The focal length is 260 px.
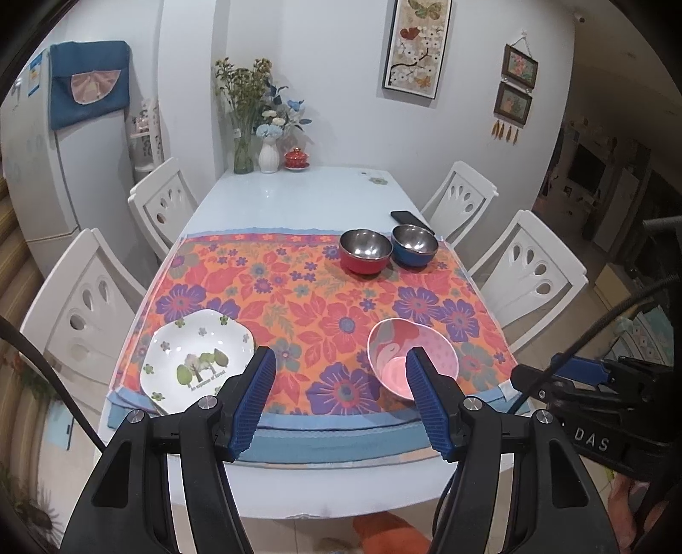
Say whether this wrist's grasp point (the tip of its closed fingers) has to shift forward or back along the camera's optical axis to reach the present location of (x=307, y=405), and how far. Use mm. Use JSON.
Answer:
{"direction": "forward", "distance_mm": 221}

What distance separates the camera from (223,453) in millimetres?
63

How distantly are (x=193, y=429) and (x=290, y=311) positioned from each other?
422 millimetres

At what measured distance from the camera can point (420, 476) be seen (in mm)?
287

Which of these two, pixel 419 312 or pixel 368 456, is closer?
pixel 368 456

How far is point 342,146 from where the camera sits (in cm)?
110.3

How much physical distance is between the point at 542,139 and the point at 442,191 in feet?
2.868

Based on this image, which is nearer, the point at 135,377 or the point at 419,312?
the point at 135,377

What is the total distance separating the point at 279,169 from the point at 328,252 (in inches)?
26.61

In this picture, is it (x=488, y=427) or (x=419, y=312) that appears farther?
(x=419, y=312)

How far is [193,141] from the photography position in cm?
81.8

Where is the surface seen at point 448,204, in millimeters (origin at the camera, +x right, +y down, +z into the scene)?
(490, -359, 1061)

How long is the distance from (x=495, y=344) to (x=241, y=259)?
58.7cm

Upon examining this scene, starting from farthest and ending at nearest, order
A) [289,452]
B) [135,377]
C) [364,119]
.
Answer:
[364,119] > [135,377] > [289,452]

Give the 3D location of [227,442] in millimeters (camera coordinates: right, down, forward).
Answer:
(-34, 48, 64)

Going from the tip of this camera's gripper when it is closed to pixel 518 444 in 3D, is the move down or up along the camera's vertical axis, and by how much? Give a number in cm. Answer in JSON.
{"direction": "down", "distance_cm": 2.1}

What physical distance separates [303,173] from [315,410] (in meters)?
0.987

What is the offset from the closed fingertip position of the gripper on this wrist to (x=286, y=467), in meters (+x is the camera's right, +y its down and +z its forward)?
(-0.070, 0.211, 0.155)

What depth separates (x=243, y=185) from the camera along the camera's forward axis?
929 mm

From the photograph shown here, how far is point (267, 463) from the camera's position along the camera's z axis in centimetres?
28.5

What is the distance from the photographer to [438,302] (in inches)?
21.14

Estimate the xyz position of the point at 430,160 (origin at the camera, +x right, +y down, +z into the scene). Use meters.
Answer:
(0.467, -0.634, 1.169)

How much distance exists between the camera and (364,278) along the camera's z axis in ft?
1.875

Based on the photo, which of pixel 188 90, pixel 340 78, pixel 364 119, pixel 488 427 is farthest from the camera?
pixel 364 119

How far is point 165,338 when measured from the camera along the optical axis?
35.6 cm

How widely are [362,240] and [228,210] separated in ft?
1.505

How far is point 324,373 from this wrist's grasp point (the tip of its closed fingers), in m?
0.284
